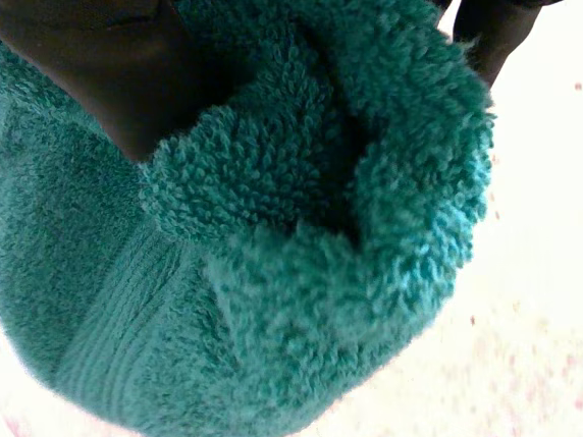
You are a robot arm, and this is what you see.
From the viewpoint of this photo, the surface at (513, 331) is 19.3 in away.
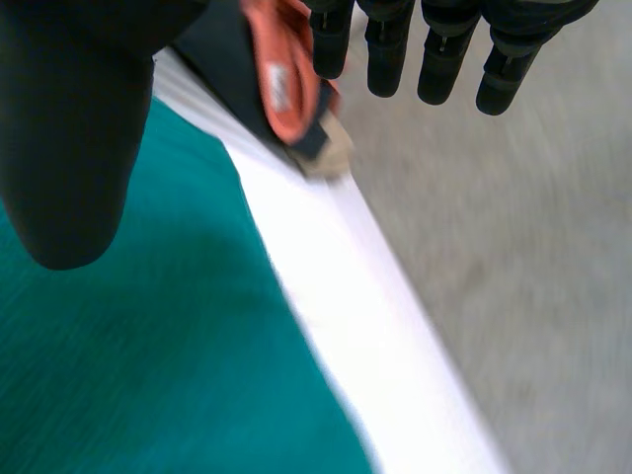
From the viewpoint of this photo, the surface at (320, 432) is 10.3 in away.
